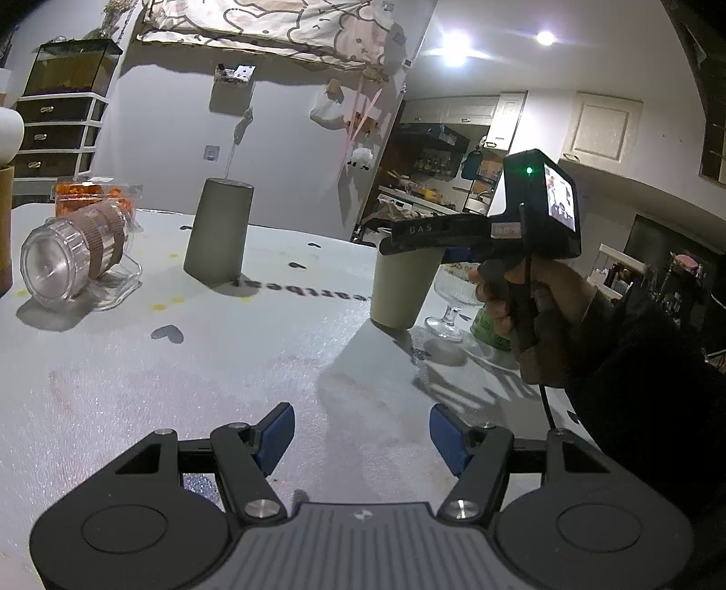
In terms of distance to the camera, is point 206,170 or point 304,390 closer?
point 304,390

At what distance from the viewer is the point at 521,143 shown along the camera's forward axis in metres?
1.775

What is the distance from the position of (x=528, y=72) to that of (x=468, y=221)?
2.122m

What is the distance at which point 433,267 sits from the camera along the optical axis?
1.156ft

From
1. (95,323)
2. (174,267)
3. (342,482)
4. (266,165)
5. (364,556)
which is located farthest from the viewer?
(266,165)

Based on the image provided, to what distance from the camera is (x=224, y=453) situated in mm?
82

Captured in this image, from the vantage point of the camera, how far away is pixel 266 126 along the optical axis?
3.423 ft

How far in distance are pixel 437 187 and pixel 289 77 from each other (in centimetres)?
251.3

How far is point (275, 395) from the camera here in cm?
22.6

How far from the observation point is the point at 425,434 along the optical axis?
0.786 feet

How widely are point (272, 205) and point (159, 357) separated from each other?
3.726ft

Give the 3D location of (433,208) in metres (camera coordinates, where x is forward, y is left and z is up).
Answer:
(2.563, -0.577, 0.990)

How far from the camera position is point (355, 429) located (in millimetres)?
222

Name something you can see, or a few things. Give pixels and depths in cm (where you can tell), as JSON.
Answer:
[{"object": "table", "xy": [227, 386], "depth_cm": 21.6}, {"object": "clear glass mug", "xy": [75, 259]}]

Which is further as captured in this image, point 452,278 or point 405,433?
point 452,278

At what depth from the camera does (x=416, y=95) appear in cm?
270.6

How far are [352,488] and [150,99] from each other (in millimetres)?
1321

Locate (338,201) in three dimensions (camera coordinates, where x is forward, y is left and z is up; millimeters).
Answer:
(1311, 95, 529)
